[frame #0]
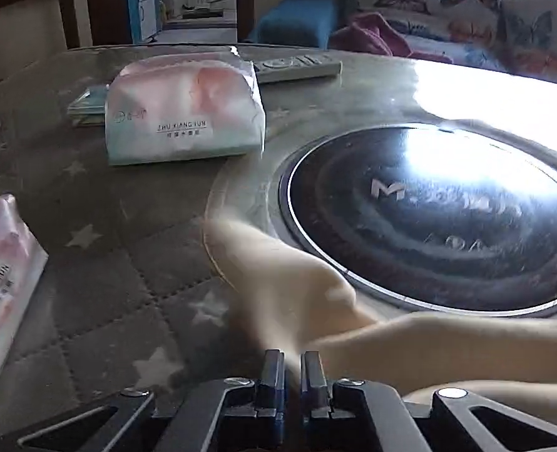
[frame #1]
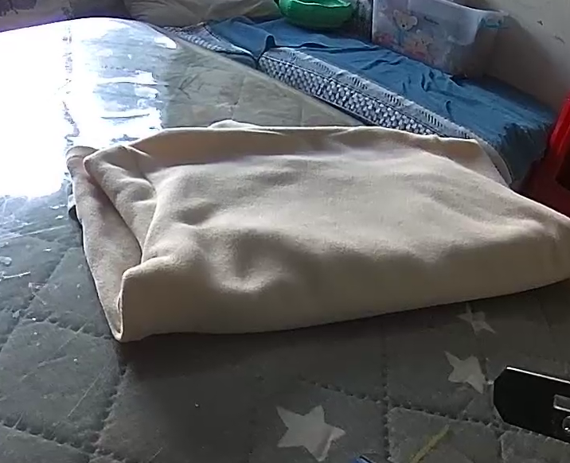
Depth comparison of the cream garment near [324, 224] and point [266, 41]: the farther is point [266, 41].
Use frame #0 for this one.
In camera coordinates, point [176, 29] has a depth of 352.3 centimeters.
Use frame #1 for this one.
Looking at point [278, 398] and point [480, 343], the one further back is point [480, 343].
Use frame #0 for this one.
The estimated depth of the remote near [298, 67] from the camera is 50.4 centimeters.
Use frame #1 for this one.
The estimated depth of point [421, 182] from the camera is 34.9 centimeters.
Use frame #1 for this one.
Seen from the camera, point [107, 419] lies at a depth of 19.3 centimeters.
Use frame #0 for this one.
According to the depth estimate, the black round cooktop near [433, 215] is 30.5 centimeters from the camera.
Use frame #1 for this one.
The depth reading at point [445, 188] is 34.7 centimeters.
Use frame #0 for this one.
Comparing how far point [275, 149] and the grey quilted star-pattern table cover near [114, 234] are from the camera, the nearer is the grey quilted star-pattern table cover near [114, 234].
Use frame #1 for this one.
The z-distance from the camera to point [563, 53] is 184.1 centimeters.
